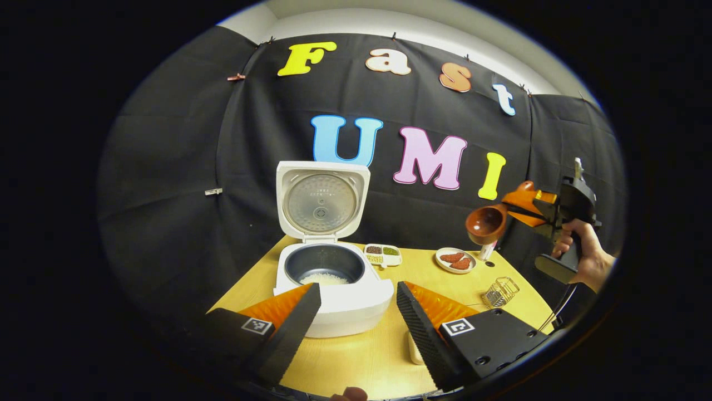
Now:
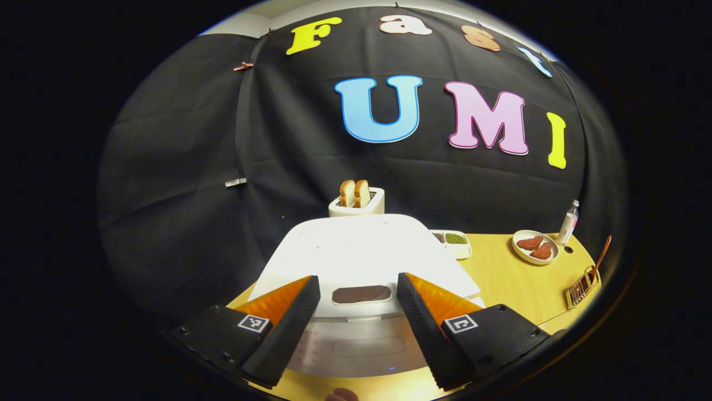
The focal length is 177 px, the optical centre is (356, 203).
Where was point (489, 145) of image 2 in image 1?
[425, 181]
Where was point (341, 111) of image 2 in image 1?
[312, 143]
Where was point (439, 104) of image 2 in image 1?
[391, 146]
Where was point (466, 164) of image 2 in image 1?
[404, 195]
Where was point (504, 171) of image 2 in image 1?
[435, 202]
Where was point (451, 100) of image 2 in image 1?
[402, 143]
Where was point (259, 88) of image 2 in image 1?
[246, 104]
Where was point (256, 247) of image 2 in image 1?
[228, 251]
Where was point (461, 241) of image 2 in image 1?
[395, 253]
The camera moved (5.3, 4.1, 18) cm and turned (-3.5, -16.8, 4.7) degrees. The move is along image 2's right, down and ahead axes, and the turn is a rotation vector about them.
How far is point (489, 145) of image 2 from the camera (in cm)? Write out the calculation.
Match in image 1: (425, 181)
Lens distortion: too large to triangulate
Depth ≈ 47.2 cm
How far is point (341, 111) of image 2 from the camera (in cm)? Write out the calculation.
Match in image 1: (312, 143)
Lens distortion: too large to triangulate
Depth ≈ 59.0 cm
